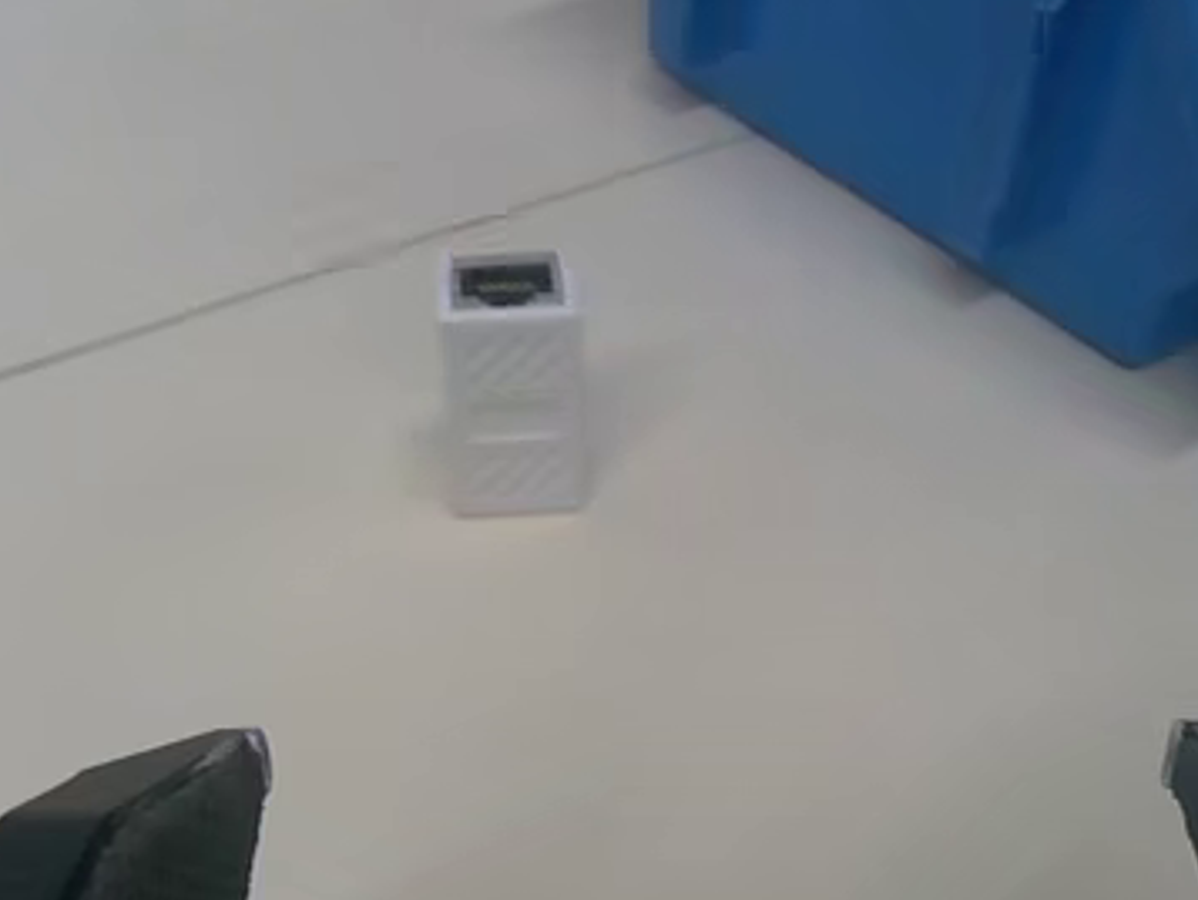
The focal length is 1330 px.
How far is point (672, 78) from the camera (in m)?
0.286
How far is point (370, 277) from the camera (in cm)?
23.4
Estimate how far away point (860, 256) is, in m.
0.242
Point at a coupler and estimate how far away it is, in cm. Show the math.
Position in the image: (511, 377)
Edges: (506, 255), (518, 516)
Size in the image = √((518 − 506)² + (516 − 255)²) = 261 px
Real size ≈ 3.7 cm
Distance = focal length × real size / size in the image = 1330 × 3.7 / 261 = 18.9 cm
